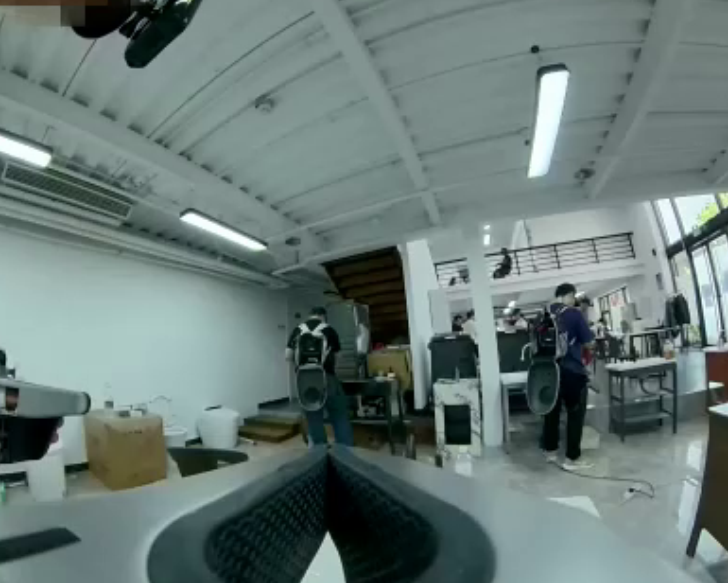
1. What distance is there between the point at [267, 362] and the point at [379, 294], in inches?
Approximately 86.2 in.
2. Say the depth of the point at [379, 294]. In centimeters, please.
Roughly 452.8 cm from the viewpoint.
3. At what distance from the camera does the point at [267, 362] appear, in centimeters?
About 450.3 cm.
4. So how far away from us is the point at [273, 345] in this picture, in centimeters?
About 471.1 cm from the camera.
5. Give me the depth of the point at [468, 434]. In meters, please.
It's 2.517 m away.
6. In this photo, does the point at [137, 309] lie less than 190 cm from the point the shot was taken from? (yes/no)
no
